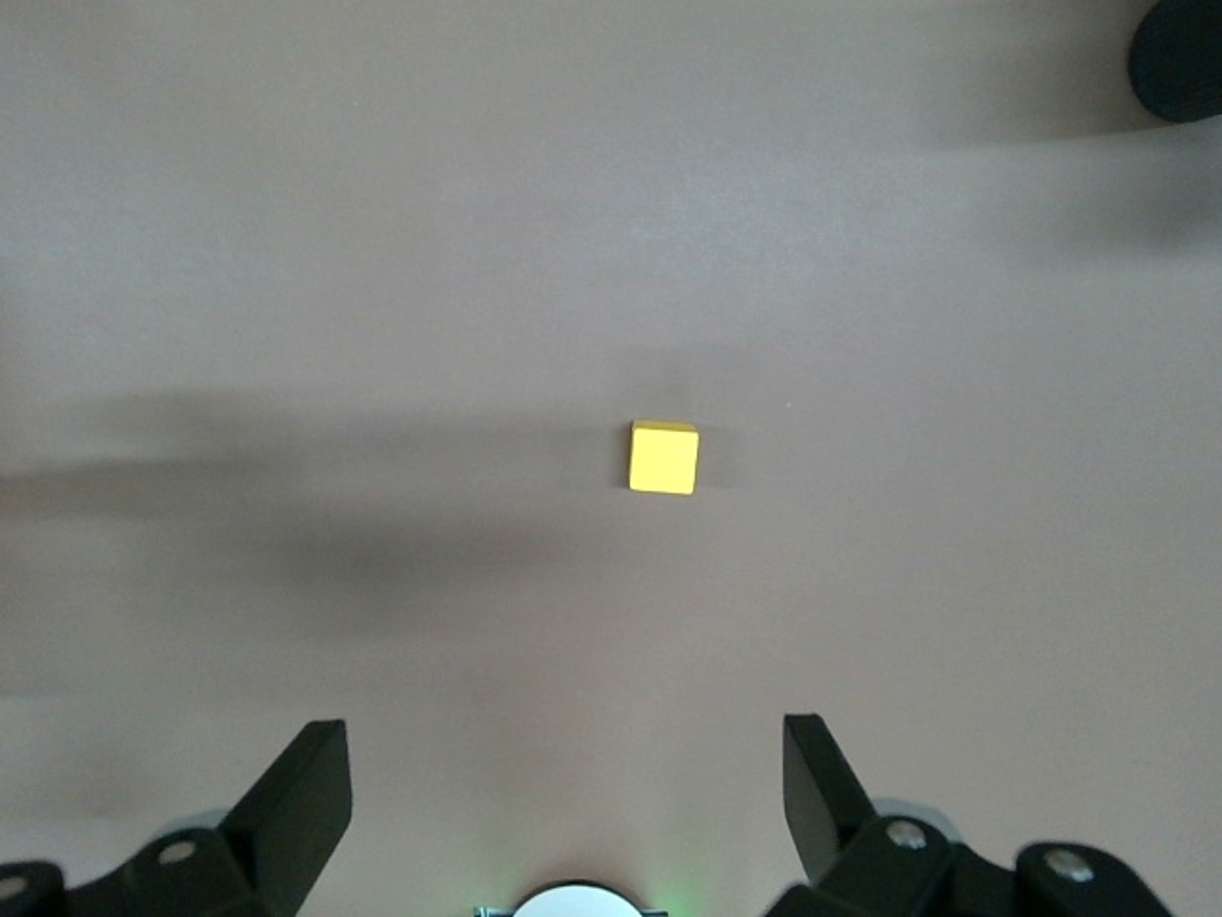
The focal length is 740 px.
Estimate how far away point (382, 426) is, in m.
0.62
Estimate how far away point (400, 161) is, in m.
0.57
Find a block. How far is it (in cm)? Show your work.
Position in the image: (665, 461)
Opposite edges: (660, 494), (665, 423)
Span in pixels = sqrt((665 - 660)^2 + (494 - 423)^2) = 71 px
Actual span: about 5.5 cm
Depth = focal length * actual span / span in pixels = 740 * 5.5 / 71 = 57.3 cm
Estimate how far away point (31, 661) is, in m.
0.66
